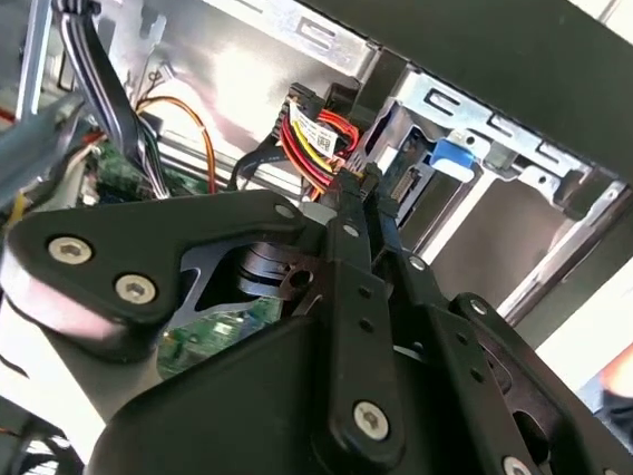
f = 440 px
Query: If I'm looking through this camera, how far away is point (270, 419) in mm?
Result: 65 mm
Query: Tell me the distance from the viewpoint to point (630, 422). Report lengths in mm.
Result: 566 mm
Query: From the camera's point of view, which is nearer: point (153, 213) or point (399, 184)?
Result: Point (153, 213)
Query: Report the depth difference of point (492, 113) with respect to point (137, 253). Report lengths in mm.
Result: 70 mm
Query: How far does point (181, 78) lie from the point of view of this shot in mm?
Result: 302 mm
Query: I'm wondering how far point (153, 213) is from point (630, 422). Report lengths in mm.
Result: 696 mm
